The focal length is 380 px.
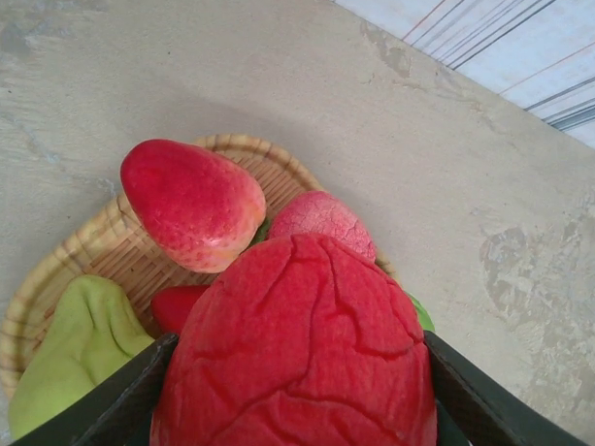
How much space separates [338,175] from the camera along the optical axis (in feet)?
0.909

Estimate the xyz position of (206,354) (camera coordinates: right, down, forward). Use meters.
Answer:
(-0.018, 0.026, 0.073)

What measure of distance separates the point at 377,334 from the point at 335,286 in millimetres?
13

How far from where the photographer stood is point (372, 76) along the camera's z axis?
29.7 centimetres

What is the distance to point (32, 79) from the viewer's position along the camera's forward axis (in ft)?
0.698

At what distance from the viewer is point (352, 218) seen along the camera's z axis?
0.197m

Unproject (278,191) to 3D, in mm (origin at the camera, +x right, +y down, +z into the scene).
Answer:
(-12, -20, 240)

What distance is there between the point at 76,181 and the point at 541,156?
386mm

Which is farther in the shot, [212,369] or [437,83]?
[437,83]

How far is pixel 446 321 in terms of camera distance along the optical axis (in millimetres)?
297

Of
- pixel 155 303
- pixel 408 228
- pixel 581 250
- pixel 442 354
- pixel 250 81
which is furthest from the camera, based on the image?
pixel 581 250

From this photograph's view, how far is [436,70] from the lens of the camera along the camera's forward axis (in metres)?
0.321

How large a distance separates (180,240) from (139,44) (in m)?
0.142

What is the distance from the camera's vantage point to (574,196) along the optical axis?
36.5cm

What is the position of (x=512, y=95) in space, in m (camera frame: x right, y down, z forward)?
(0.195, -0.115, 0.341)

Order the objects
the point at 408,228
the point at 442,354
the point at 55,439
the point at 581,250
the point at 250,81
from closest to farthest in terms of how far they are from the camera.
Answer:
the point at 55,439, the point at 442,354, the point at 250,81, the point at 408,228, the point at 581,250

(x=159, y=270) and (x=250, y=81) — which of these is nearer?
(x=159, y=270)

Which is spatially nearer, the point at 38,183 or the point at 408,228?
the point at 38,183

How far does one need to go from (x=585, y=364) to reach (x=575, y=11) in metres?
0.296

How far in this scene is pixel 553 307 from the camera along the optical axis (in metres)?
0.340

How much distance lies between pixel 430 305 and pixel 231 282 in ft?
0.806

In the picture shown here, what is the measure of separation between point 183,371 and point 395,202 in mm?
243

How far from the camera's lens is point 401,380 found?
0.072 metres
